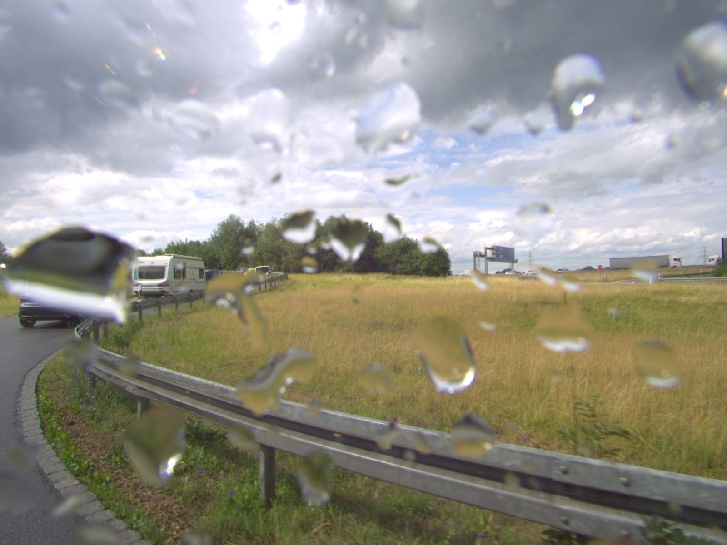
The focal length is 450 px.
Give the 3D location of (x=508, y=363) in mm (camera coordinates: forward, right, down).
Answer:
(8786, 2844, 1722)

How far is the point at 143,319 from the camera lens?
45.9 ft

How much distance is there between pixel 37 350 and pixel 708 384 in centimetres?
1285

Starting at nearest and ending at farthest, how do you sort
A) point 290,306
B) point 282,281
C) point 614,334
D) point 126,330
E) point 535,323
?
point 126,330, point 614,334, point 535,323, point 290,306, point 282,281

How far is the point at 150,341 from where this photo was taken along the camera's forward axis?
10.7 meters

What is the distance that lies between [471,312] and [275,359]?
14.5 meters

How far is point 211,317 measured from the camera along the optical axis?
17134 millimetres

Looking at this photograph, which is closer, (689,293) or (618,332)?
(618,332)

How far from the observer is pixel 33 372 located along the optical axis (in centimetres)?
748

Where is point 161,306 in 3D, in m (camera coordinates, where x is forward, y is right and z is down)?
(16.63, -7.62, 1.24)

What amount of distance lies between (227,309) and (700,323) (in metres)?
20.2

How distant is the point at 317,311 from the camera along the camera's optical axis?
19.7m

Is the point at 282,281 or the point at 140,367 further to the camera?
the point at 282,281

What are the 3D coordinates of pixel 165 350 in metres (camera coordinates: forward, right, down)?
(9.37, -4.23, 1.59)

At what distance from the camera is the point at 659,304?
24.0m

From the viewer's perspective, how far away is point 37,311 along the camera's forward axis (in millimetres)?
13781

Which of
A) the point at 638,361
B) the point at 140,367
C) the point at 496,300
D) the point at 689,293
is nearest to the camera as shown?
the point at 140,367

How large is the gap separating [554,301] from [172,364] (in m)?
22.1

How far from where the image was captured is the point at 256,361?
8309 millimetres

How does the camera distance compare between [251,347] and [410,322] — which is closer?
[251,347]

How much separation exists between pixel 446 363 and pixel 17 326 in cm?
1365

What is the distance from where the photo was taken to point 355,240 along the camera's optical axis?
77.7 metres

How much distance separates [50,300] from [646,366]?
1620 cm
